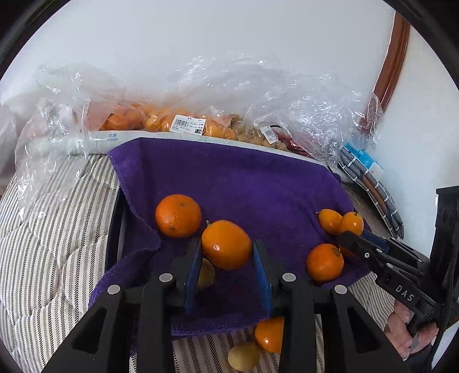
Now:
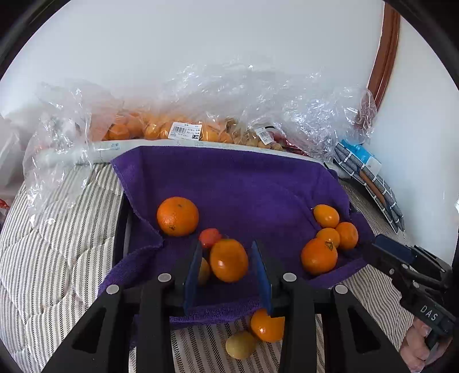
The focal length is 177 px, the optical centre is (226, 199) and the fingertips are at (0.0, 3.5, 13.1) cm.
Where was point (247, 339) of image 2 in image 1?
[251, 351]
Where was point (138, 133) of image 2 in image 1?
[137, 125]
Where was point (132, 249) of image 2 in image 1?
[127, 251]
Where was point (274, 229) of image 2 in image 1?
[278, 233]
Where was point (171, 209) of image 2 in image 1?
[172, 208]
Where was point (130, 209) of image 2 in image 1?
[126, 206]
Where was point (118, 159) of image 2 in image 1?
[115, 150]
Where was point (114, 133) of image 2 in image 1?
[113, 123]
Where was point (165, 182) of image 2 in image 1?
[165, 177]
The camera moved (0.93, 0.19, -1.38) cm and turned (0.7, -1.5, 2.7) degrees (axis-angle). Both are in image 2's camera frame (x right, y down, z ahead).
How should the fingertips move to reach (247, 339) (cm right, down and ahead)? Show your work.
In image 1: (251, 351)
Lens distortion: too large to triangulate
Estimated depth ≈ 10.3 cm
Right of the camera ≈ 1.6 cm
Down from the camera ≈ 10.8 cm
From the fingertips = (right, down, depth) - fingertips = (1.6, 10.8, 10.3) - (0.0, 3.5, 13.1) = (1.6, 7.3, -2.8) cm
Is that point where the fingertips would close? no
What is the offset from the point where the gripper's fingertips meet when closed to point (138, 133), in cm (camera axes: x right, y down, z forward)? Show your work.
In image 1: (137, 125)
Lens distortion: too large to triangulate
Estimated depth ≈ 27.9 cm
Right of the camera ≈ -16.3 cm
Down from the camera ≈ -12.0 cm
From the fingertips = (right, down, depth) - fingertips = (-16.3, -12.0, 27.9) - (0.0, 3.5, 13.1) = (-16.3, -15.5, 14.8) cm
Is that point where the fingertips would close? no
